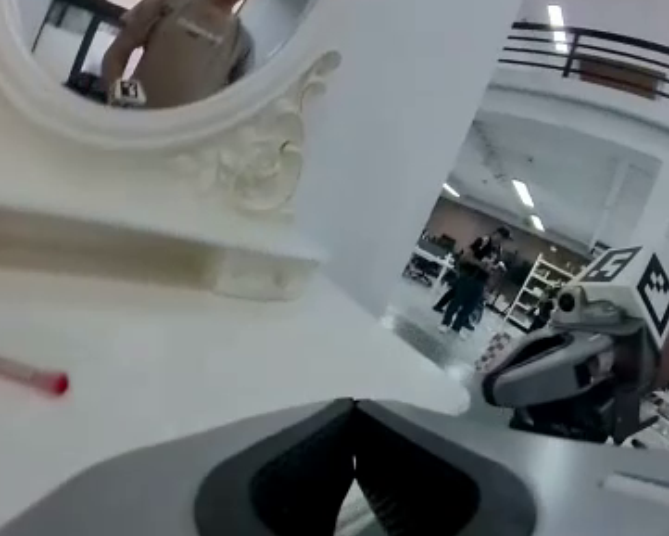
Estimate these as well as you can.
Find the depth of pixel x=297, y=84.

414 mm

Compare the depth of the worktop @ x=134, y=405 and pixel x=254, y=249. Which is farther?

Pixel x=254, y=249

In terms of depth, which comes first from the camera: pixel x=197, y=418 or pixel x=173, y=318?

Pixel x=197, y=418

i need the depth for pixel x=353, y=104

534 mm

